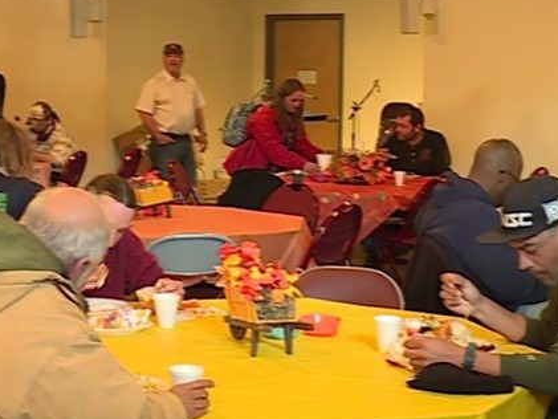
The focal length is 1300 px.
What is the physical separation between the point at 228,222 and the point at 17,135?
168 cm

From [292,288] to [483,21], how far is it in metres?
7.52

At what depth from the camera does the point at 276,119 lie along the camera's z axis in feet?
32.8

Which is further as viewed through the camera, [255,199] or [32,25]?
[32,25]

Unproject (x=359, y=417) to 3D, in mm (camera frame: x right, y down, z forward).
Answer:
(187, 480, 2989)

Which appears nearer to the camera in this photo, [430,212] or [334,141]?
[430,212]

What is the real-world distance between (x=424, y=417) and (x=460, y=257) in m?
1.94

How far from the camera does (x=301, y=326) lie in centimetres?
359

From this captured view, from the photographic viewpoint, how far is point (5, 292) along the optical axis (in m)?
2.59

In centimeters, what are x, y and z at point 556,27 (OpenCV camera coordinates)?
(219, -144, 1046)

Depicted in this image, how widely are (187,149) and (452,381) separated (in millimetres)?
9059

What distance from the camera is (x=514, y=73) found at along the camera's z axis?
10.7 metres

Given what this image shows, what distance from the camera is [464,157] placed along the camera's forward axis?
1095cm

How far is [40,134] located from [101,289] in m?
4.59

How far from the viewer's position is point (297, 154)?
33.1 ft

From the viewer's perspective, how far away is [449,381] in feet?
10.4

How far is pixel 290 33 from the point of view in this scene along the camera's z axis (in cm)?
1750

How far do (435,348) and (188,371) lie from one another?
64cm

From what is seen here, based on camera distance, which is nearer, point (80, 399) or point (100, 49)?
point (80, 399)

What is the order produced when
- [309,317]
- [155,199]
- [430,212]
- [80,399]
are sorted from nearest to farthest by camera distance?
[80,399]
[309,317]
[430,212]
[155,199]

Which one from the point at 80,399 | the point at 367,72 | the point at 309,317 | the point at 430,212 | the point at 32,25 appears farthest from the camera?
the point at 367,72

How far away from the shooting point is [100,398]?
8.49 feet

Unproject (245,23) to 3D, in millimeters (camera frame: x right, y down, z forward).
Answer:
(-453, -2511, 17746)
